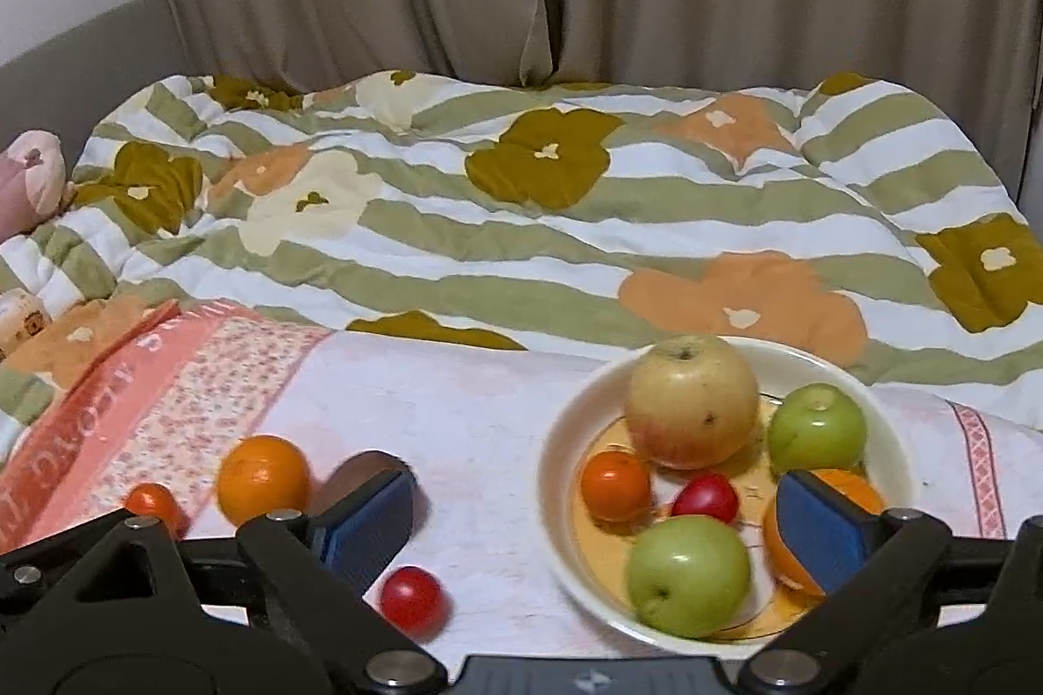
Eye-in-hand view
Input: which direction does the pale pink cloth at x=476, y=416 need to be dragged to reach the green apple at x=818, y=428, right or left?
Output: right
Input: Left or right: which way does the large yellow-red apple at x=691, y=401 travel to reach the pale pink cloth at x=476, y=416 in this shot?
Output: left
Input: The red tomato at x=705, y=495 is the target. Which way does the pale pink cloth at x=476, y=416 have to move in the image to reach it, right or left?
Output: right
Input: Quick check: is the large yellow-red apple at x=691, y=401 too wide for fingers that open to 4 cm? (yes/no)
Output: Yes
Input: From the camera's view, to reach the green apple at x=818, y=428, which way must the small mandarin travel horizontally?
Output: right
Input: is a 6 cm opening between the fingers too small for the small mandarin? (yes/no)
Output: No
